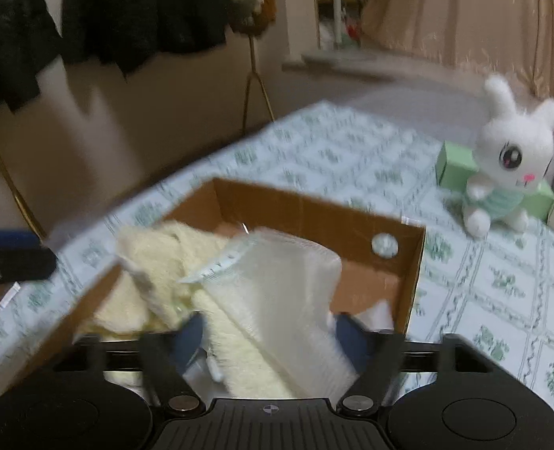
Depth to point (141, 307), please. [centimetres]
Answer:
19.3 centimetres
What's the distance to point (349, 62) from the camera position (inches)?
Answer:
47.4 inches
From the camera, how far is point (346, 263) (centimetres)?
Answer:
26.8 centimetres
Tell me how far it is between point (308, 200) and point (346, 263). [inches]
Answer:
2.7 inches
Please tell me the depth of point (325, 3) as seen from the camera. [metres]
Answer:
1.330 metres
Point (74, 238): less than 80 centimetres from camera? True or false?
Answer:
true
